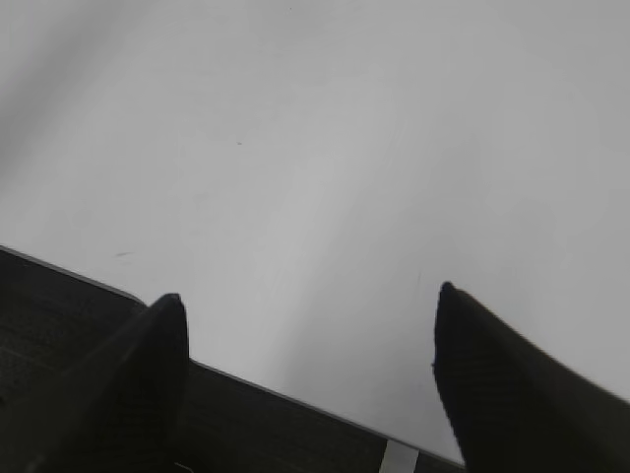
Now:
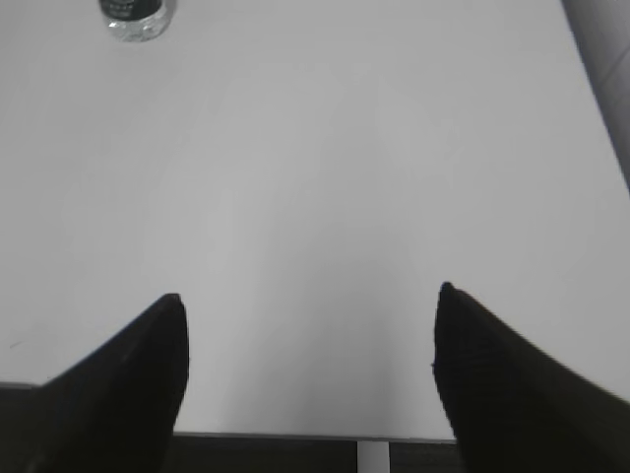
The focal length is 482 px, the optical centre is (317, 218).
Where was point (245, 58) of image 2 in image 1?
[400, 26]
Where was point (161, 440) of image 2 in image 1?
on the gripper
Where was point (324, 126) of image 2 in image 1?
[464, 119]
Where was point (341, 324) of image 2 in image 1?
[427, 332]
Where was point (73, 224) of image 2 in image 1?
[197, 156]
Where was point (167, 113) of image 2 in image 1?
[308, 67]
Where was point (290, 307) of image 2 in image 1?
[380, 299]
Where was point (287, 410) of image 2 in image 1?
[351, 400]
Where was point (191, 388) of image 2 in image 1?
[266, 347]
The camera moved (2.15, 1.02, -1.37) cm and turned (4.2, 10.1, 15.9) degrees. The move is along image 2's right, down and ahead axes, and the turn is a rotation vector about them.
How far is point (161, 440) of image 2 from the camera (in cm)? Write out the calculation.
Same point in image 1: it moves with the camera, so can't triangulate
Depth by eye ≈ 10.1 cm
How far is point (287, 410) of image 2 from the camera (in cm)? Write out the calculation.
Same point in image 1: (351, 400)
Lens distortion: small
Corrected for the turn = (351, 400) rotated by (-4.2, -10.1, -15.9) degrees = (321, 435)
Disparity in x = 321 − 287 = 34 px
Pixels from centre = 321 − 317 = 4 px
Depth = (focal length × move right − pixels from centre × move ahead) ÷ disparity = (482 × 2.15 − 4 × (-1.37)) ÷ 34 = (1036.3 − (-5.48)) ÷ 34 = 1041.78 ÷ 34 = 30.6 cm
